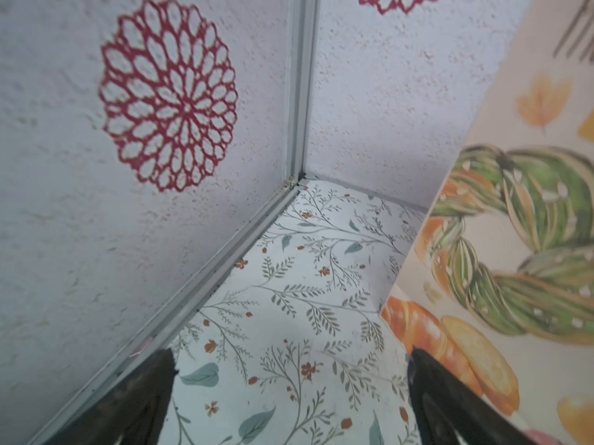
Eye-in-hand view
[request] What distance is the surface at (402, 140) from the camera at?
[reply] 423 millimetres
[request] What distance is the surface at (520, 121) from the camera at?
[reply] 127 millimetres
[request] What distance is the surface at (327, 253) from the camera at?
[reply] 340 millimetres
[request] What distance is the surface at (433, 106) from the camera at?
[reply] 381 millimetres
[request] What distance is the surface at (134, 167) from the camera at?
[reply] 230 millimetres
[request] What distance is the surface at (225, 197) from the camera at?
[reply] 371 millimetres
